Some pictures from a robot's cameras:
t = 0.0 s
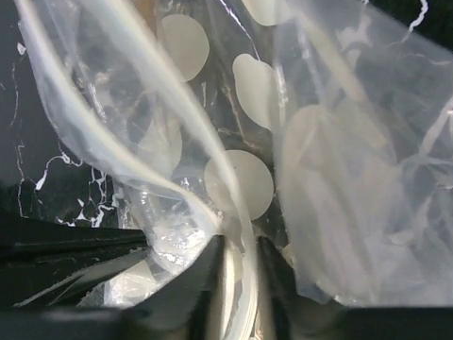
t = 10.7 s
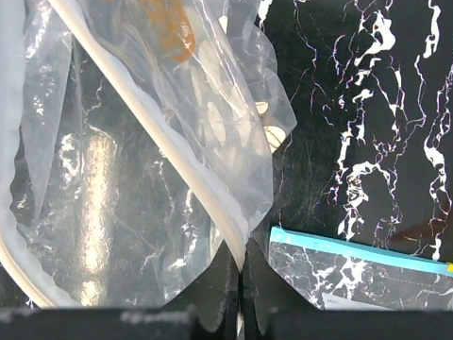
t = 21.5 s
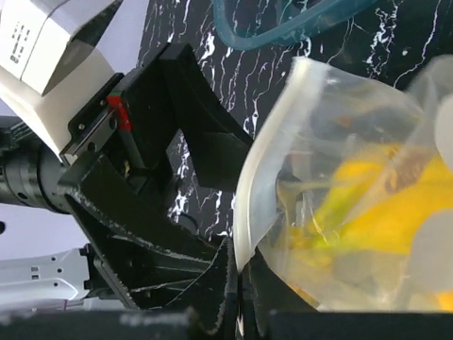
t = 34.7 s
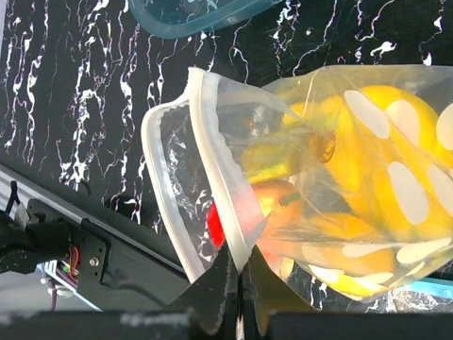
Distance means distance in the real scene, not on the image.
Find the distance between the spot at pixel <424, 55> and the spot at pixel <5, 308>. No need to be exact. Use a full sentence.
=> The distance of the spot at pixel <424, 55> from the spot at pixel <5, 308> is about 81 centimetres.
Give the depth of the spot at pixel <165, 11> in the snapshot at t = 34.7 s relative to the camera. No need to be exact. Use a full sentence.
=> The camera is separated from the spot at pixel <165, 11> in the snapshot at t = 34.7 s by 44 centimetres.
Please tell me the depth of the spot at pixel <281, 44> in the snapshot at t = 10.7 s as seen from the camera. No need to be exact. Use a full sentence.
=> In camera coordinates, the spot at pixel <281, 44> in the snapshot at t = 10.7 s has a depth of 39 centimetres.
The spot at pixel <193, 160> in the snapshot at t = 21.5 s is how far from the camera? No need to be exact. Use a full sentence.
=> The spot at pixel <193, 160> in the snapshot at t = 21.5 s is at a depth of 25 centimetres.
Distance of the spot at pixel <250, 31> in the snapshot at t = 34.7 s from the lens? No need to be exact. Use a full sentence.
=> Measured from the camera, the spot at pixel <250, 31> in the snapshot at t = 34.7 s is 43 centimetres away.
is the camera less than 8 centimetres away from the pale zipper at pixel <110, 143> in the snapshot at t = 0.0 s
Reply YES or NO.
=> NO
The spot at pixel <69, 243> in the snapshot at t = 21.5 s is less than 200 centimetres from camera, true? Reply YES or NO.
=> YES
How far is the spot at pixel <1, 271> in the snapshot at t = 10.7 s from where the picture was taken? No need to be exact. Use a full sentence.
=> The camera is separated from the spot at pixel <1, 271> in the snapshot at t = 10.7 s by 41 centimetres.
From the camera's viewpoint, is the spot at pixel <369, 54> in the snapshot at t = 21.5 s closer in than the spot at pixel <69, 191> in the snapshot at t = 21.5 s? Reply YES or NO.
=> NO
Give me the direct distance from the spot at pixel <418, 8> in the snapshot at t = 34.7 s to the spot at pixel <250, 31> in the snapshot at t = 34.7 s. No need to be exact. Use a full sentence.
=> The actual distance between the spot at pixel <418, 8> in the snapshot at t = 34.7 s and the spot at pixel <250, 31> in the snapshot at t = 34.7 s is close to 17 centimetres.
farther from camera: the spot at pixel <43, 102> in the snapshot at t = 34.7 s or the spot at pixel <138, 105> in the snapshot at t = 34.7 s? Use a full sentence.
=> Of the spot at pixel <43, 102> in the snapshot at t = 34.7 s and the spot at pixel <138, 105> in the snapshot at t = 34.7 s, the one farther from the camera is the spot at pixel <43, 102> in the snapshot at t = 34.7 s.
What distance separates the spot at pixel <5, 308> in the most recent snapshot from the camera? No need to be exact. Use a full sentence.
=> The camera is separated from the spot at pixel <5, 308> in the most recent snapshot by 71 centimetres.
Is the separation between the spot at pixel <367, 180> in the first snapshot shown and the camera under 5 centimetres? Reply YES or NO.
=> NO
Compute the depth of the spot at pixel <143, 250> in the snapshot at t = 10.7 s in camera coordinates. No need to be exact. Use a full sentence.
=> From the lens, the spot at pixel <143, 250> in the snapshot at t = 10.7 s is about 40 centimetres away.
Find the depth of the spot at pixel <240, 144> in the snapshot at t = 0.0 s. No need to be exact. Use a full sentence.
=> The spot at pixel <240, 144> in the snapshot at t = 0.0 s sits 14 centimetres from the camera.
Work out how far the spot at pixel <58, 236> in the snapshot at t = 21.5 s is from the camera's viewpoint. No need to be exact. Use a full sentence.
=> From the lens, the spot at pixel <58, 236> in the snapshot at t = 21.5 s is about 83 centimetres away.
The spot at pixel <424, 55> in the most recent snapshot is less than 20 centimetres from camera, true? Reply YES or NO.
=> NO
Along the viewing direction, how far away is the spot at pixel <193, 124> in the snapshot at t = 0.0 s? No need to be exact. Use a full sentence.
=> The range from the camera to the spot at pixel <193, 124> in the snapshot at t = 0.0 s is 15 centimetres.
